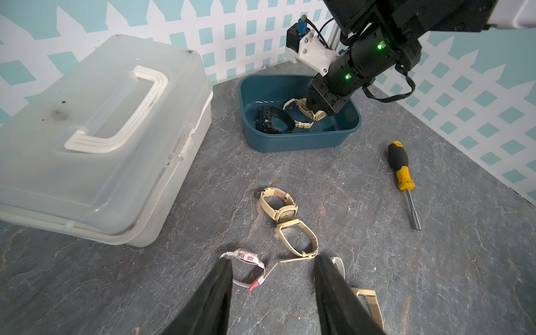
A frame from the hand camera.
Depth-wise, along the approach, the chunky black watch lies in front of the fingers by 0.318 metres.
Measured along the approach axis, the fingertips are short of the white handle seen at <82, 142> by 0.115 metres.
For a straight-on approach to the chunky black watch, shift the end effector 0.003 metres left and 0.005 metres up.
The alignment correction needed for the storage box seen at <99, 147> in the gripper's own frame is 0.173 metres left and 0.016 metres up.
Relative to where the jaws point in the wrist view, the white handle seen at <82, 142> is 0.020 metres up.
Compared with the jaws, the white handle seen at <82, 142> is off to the left.
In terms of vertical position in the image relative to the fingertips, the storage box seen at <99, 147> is further up.
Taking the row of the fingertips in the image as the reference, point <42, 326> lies below it.
